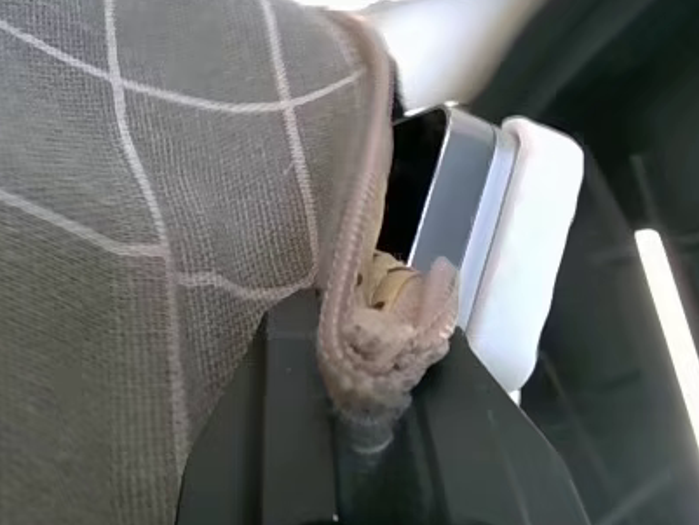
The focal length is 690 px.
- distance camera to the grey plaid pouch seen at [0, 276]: 8.1 cm.
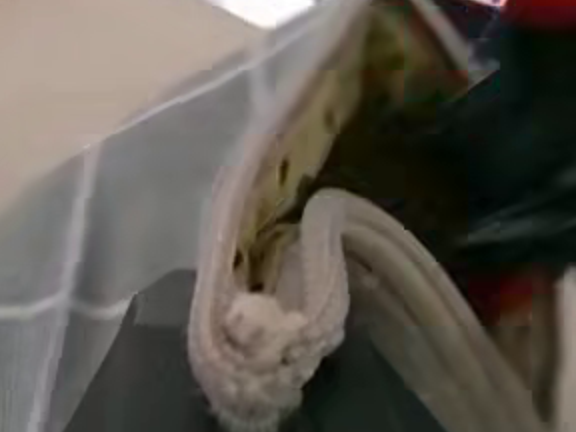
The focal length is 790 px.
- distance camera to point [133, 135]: 13.5 cm.
